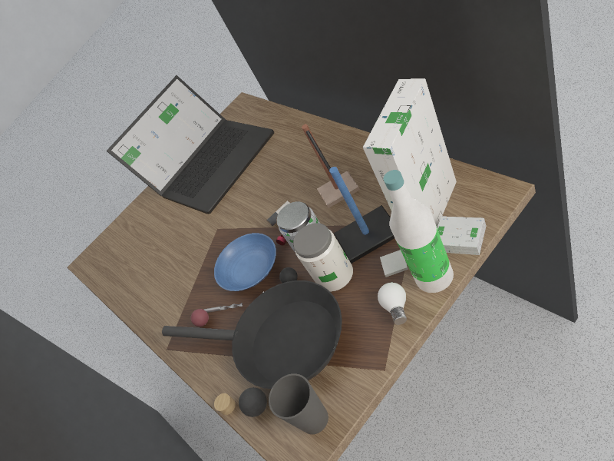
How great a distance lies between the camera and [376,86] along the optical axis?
1.434m

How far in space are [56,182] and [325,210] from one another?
253.3cm

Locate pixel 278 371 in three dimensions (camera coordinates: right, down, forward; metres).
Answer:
(-0.056, 0.281, 1.144)

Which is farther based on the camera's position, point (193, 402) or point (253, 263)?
point (193, 402)

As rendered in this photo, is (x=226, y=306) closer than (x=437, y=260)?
No

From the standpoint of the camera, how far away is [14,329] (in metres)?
1.461

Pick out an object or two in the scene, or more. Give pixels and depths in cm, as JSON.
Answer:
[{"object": "tile", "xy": [394, 263], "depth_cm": 118.8}, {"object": "pan", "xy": [280, 333], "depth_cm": 119.9}]

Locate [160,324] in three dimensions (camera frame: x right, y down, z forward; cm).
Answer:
(-34.7, 22.2, 135.6)

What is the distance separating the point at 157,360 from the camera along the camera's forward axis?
224.2cm

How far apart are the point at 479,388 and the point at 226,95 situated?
2.188 metres

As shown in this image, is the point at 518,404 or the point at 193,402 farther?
the point at 193,402

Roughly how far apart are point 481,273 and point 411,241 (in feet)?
3.133

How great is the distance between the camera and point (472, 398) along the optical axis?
5.515ft

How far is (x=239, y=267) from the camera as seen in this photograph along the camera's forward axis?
53.57 inches

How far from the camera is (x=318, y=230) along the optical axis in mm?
1146

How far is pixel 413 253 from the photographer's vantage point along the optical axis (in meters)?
1.026

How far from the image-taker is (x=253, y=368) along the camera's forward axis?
3.815 feet

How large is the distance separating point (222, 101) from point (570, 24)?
1.777 meters
